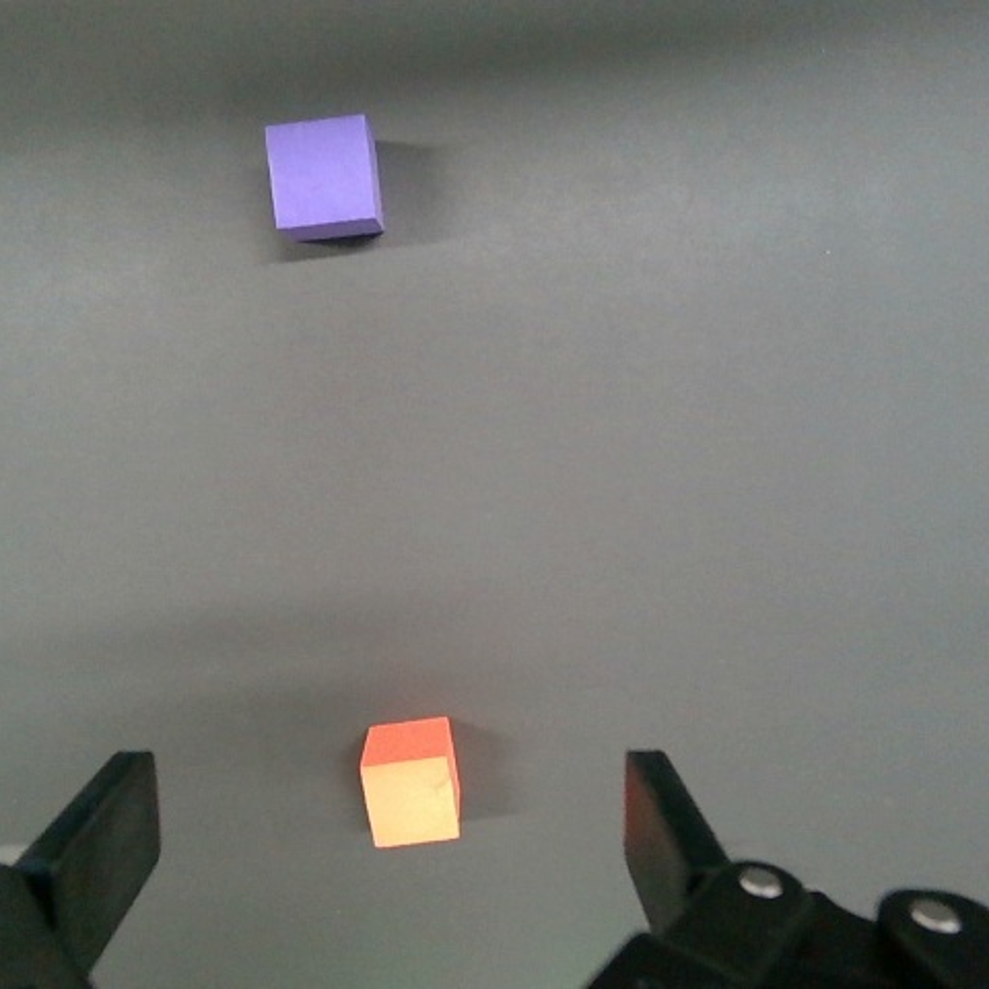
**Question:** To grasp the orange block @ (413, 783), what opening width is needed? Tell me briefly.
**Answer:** Roughly 6.8 cm.

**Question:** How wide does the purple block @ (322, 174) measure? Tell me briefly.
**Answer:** Looks like 6.5 cm.

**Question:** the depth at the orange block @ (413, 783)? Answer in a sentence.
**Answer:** I'd say 54.3 cm.

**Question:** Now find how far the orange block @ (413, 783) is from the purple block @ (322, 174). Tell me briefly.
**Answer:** 39.9 cm or so.

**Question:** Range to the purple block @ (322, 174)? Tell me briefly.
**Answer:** Close to 47.8 cm.

